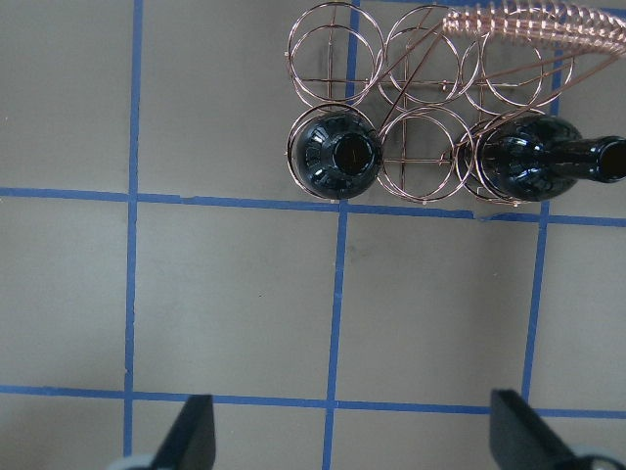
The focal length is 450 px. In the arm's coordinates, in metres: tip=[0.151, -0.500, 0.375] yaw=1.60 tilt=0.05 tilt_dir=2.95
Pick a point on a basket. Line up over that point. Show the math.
Basket: at (422, 127)
Where the gripper would land: (323, 271)
Offset right in the image: about 0.115 m
Offset up in the image: about 0.163 m
Image right, in the arm's axes = (cos(yaw), sin(yaw)) = (cos(1.60), sin(1.60)) = (-0.029, 1.000)
Image up, in the arm's axes = (-sin(yaw), cos(yaw)) = (-1.000, -0.029)
Move = offset right * image right + offset up * image up = 0.115 * (-0.029, 1.000) + 0.163 * (-1.000, -0.029) = (-0.166, 0.110) m
New position = tip + move = (0.151, -0.500) + (-0.166, 0.110) = (-0.015, -0.390) m
Distance to move = sqrt((-0.166)^2 + 0.110^2) = 0.199 m
Already lined up (within 0.02 m)? 0.199 >= 0.02, so no
